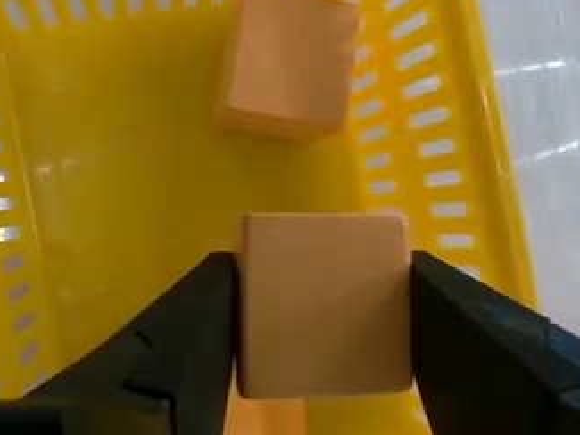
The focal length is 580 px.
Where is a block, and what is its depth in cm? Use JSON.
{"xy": [325, 261], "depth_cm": 9.2}
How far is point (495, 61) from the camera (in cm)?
18.1
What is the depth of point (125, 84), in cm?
15.6
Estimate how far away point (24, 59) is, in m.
0.151
